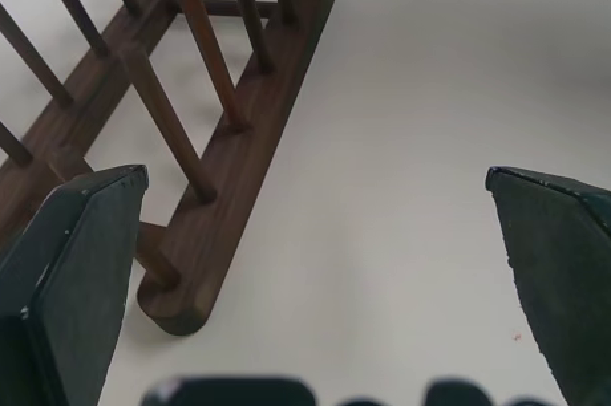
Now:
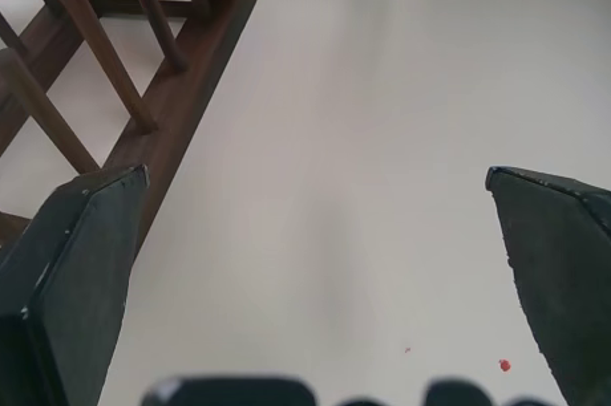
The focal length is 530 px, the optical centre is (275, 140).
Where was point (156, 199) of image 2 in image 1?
[250, 199]
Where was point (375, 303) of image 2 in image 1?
[490, 308]
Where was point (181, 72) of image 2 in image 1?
[269, 71]
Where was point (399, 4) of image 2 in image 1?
[485, 2]
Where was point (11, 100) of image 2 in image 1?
[95, 99]
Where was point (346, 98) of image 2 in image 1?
[438, 98]
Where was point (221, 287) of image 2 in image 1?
[324, 289]
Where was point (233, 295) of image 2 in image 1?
[337, 297]
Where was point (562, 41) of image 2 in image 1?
out of view
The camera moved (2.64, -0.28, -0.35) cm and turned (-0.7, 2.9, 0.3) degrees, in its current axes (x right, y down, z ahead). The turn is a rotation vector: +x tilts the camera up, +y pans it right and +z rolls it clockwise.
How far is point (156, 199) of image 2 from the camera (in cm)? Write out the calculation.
In image 1: (250, 199)
Lens distortion: small
Corrected for the turn = (250, 199) rotated by (0.7, -2.9, -0.3) degrees = (223, 193)
Parallax in x = 223 − 156 = 67 px
Pixels from centre = 223 − 275 = -52 px
Depth = (focal length × move right − pixels from centre × move ahead) / parallax = (530 × 2.64 − (-52) × (-0.35)) / 67 = (1399.2 − 18.2) / 67 = 1381 / 67 = 20.6 cm
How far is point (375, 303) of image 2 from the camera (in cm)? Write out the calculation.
In image 1: (490, 308)
Lens distortion: small
Corrected for the turn = (490, 308) rotated by (0.7, -2.9, -0.3) degrees = (459, 297)
Parallax in x = 459 − 375 = 84 px
Pixels from centre = 459 − 275 = 184 px
Depth = (focal length × move right − pixels from centre × move ahead) / parallax = (530 × 2.64 − 184 × (-0.35)) / 84 = (1399.2 − (-64.4)) / 84 = 1463.6 / 84 = 17.4 cm
